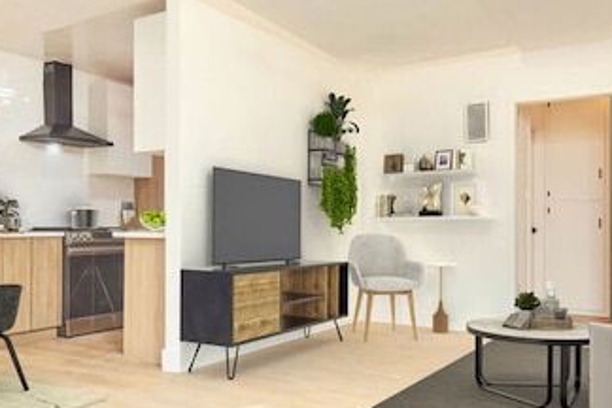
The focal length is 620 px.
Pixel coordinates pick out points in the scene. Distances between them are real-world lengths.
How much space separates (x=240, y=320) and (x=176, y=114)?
1555 mm

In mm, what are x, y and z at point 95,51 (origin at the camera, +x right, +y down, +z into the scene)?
(-2048, -1463, 6184)

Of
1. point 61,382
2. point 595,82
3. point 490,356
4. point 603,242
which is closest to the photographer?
point 61,382

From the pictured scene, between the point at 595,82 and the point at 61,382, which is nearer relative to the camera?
the point at 61,382

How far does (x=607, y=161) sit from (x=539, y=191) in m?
0.80

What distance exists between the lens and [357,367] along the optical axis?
464 cm

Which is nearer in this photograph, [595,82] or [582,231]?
[595,82]

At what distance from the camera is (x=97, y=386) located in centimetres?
400

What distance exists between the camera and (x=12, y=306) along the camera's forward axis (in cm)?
382

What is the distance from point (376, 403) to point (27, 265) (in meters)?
3.67

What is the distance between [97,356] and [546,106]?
582 centimetres

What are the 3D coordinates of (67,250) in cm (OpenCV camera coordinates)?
(-230, 46, 598)

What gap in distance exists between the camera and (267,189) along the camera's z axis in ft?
17.2

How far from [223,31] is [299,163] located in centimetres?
150

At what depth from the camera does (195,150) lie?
15.4ft

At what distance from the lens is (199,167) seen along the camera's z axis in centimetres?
471

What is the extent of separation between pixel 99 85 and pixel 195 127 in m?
2.82

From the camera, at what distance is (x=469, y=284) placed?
6.48 m

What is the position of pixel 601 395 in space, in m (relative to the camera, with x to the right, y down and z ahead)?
(1.21, 0.79, 2.51)

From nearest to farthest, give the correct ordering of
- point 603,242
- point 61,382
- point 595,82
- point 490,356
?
point 61,382
point 490,356
point 595,82
point 603,242

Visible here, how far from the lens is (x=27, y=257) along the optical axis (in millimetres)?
5709

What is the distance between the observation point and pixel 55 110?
6496mm

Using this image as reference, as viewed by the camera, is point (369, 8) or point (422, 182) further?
point (422, 182)
